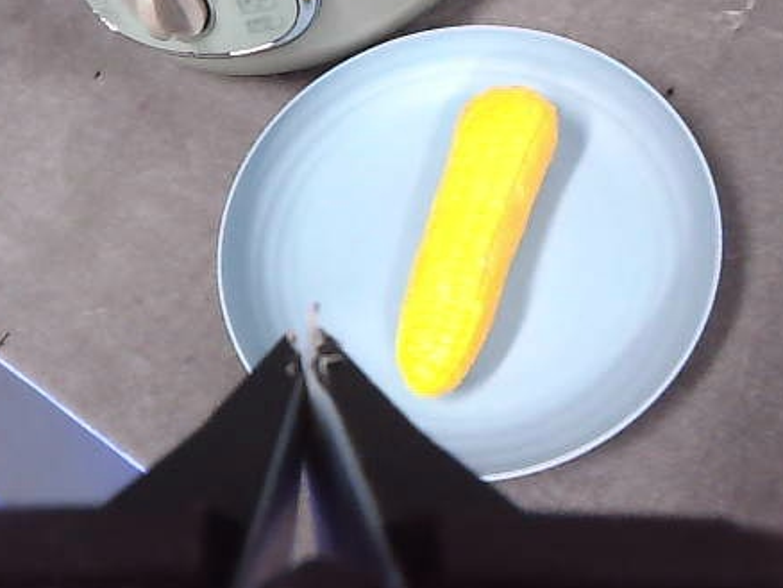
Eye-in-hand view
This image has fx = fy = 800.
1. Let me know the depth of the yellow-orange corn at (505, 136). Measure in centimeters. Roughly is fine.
32cm
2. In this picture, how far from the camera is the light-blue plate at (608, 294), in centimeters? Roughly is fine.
32cm
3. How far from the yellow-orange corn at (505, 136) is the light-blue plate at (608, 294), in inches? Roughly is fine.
3in
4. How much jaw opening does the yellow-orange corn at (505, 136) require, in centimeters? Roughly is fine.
4cm
